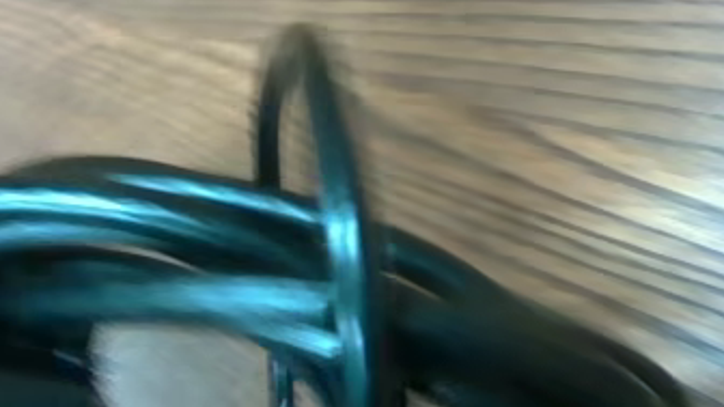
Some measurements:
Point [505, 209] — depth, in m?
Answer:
0.198 m
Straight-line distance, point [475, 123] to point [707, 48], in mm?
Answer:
66 mm
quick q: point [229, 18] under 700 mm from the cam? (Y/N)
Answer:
Y
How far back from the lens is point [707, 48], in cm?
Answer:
17.0 cm
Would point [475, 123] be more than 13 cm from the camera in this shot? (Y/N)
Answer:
Y
